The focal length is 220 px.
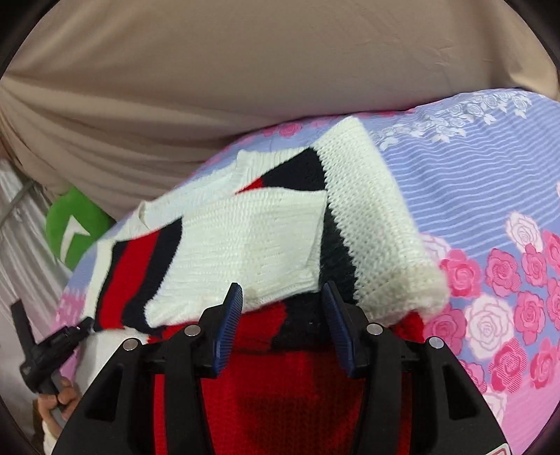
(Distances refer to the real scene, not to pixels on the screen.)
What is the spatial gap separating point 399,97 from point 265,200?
0.243 meters

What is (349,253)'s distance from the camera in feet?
0.385

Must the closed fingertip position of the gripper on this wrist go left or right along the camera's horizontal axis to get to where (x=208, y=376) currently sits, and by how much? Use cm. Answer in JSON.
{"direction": "left", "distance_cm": 2.7}

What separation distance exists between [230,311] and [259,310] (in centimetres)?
3.9

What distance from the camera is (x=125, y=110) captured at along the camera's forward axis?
247mm

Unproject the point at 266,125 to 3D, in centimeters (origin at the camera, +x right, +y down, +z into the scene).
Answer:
(-2.1, -17.1, 30.5)

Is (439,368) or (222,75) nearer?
(439,368)

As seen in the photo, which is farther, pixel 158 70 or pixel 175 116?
pixel 175 116

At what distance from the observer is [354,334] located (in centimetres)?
7.3

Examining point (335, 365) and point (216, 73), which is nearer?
point (335, 365)

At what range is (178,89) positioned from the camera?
23.1 centimetres

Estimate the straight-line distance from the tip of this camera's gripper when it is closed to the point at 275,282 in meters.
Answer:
0.009

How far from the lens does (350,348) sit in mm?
68

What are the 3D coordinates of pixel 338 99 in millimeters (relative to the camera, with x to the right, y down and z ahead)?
(78, -184, 243)

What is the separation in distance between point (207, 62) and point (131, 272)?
28.4cm

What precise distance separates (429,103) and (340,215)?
0.842 ft

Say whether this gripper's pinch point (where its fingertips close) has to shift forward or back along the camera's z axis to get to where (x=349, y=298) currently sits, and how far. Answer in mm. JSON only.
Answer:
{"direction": "back", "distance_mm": 23}

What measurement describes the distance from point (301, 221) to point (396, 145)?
4.65 inches

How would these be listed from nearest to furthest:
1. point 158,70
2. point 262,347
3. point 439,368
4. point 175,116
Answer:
1. point 439,368
2. point 262,347
3. point 158,70
4. point 175,116

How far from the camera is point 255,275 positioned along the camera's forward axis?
5.64 inches

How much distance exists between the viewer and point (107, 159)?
360mm

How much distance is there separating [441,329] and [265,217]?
0.139m

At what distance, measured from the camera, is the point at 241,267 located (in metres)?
0.152

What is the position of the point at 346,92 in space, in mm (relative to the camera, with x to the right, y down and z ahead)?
(87, -189, 232)

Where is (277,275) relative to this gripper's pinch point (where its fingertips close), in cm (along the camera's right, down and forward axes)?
(-0.3, -1.1, 0.6)

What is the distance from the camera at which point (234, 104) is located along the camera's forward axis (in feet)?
0.868

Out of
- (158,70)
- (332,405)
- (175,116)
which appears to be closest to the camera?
(332,405)
